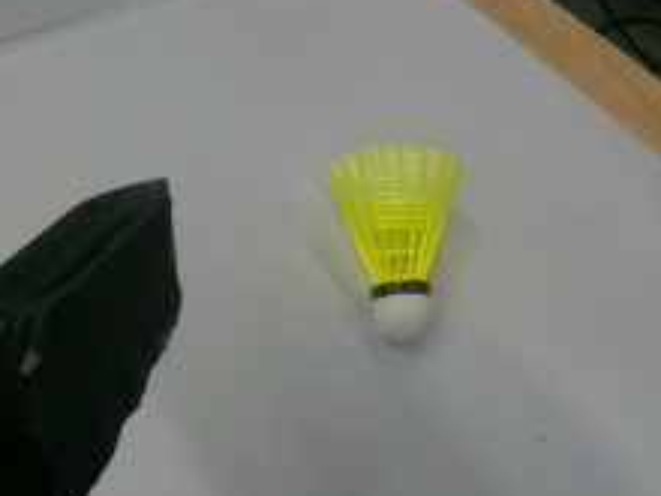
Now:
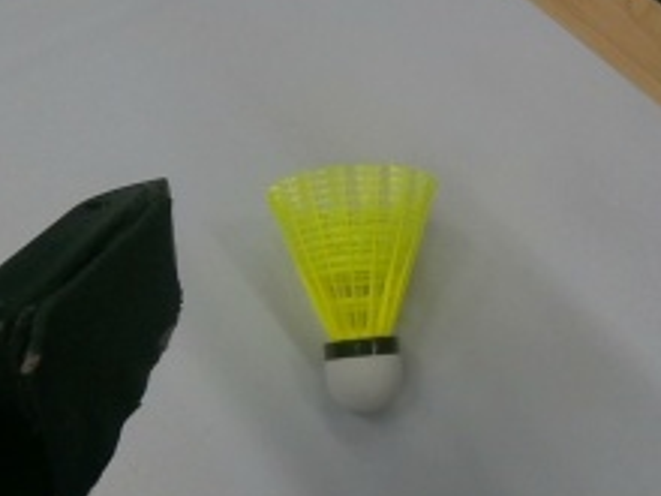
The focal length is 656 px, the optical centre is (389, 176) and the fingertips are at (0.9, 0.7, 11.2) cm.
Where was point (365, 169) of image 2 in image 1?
[410, 149]
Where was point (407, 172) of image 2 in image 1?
[441, 154]
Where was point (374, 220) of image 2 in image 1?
[416, 188]
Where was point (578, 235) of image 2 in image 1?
[573, 229]
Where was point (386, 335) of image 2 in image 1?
[422, 280]
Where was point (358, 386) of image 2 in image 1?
[401, 317]
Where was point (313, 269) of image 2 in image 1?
[366, 226]
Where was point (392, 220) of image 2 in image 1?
[429, 190]
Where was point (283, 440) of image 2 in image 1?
[335, 364]
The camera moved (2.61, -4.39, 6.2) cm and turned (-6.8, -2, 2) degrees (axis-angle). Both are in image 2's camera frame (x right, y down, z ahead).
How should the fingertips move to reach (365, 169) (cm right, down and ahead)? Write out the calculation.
In image 1: (410, 149)
Lens distortion: small
With the camera's turn undone = (410, 149) rotated by (6.8, 2, -2) degrees = (431, 69)
Parallax in y = 69 - 169 = -100 px
Pixels from centre = 69 - 176 = -107 px
Depth = (focal length × move down - pixels from centre × move ahead) / parallax = (656 × (-4.39) - (-107) × 6.2) / (-100) = (-2879.84 - (-663.4)) / (-100) = -2216.44 / (-100) = 22.2 cm
Right of the camera = (x - centre x) × depth / focal length = (365 - 389) × 22.2 / 656 = -0.8 cm
Down from the camera = (y - centre y) × depth / focal length = (169 - 176) × 22.2 / 656 = -0.2 cm
From the fingertips = (right, down, depth) - fingertips = (-0.8, -0.2, 22.2) - (0.9, 0.7, 11.2) = (-1.7, -0.9, 11.0) cm
If I closed now, would that point be between the fingertips? no
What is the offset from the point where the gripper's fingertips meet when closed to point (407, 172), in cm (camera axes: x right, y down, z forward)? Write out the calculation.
In image 1: (441, 154)
Lens distortion: small
With the camera's turn undone = (441, 154) rotated by (6.8, 2, -2) degrees = (463, 73)
Parallax in y = 73 - 172 = -99 px
Pixels from centre = 73 - 176 = -103 px
Depth = (focal length × move down - pixels from centre × move ahead) / parallax = (656 × (-4.39) - (-103) × 6.2) / (-99) = (-2879.84 - (-638.6)) / (-99) = -2241.24 / (-99) = 22.6 cm
Right of the camera = (x - centre x) × depth / focal length = (407 - 389) × 22.6 / 656 = 0.6 cm
Down from the camera = (y - centre y) × depth / focal length = (172 - 176) × 22.6 / 656 = -0.1 cm
From the fingertips = (right, down, depth) - fingertips = (0.6, -0.1, 22.6) - (0.9, 0.7, 11.2) = (-0.3, -0.8, 11.4) cm
If I closed now, would that point be between the fingertips? no
